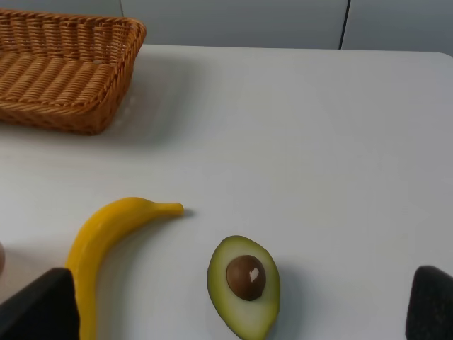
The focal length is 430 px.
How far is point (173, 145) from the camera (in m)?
0.520
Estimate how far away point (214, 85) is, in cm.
59.8
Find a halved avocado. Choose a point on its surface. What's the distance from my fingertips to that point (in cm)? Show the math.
Where the fingertips would meet: pixel (241, 282), depth: about 12.0 cm
Halved avocado: pixel (244, 287), depth: about 35.3 cm
Ahead = object depth - fingertip depth = 35.3 - 12.0 = 23.3 cm
Right of the fingertips: about 1.1 cm
Down from the fingertips: about 6.4 cm
Straight-line distance = sqrt(ahead^2 + right^2 + down^2) = sqrt(23.3^2 + 1.1^2 + 6.4^2) = 24.2 cm
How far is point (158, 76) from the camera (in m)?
0.613
